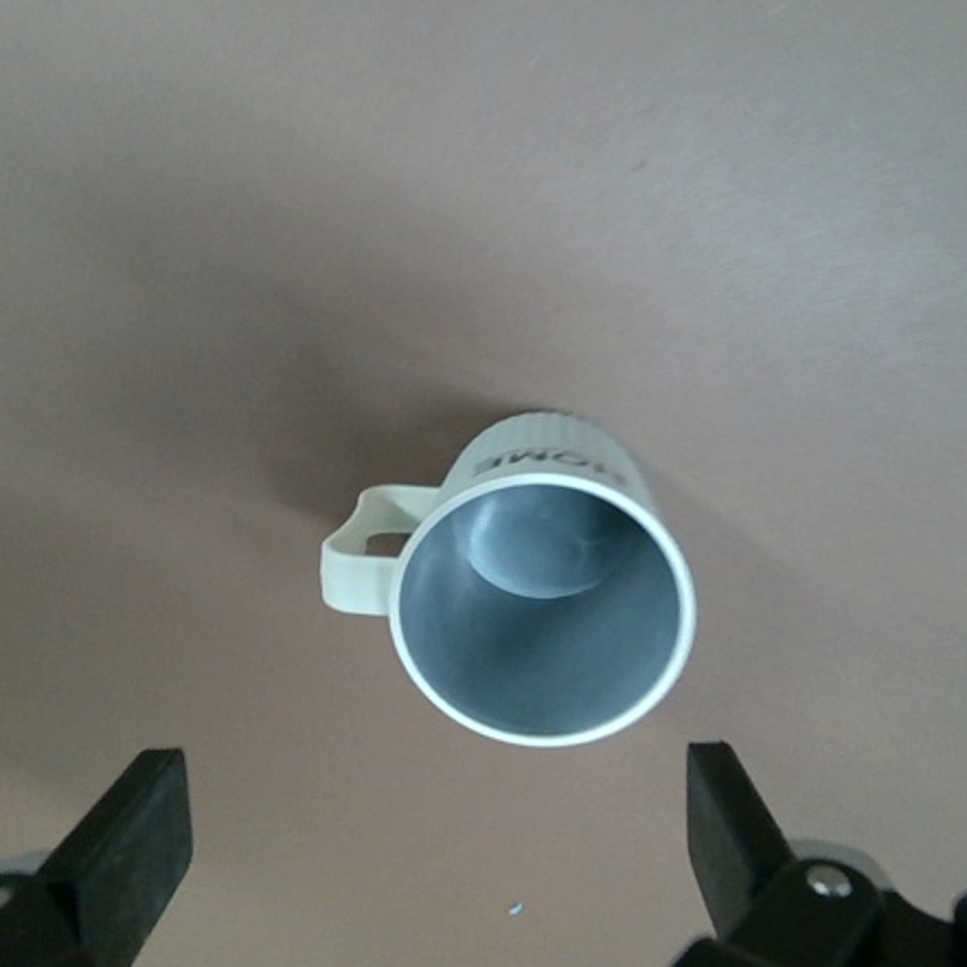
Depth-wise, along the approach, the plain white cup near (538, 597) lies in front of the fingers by 14.5 cm.
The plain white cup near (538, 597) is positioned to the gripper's right.
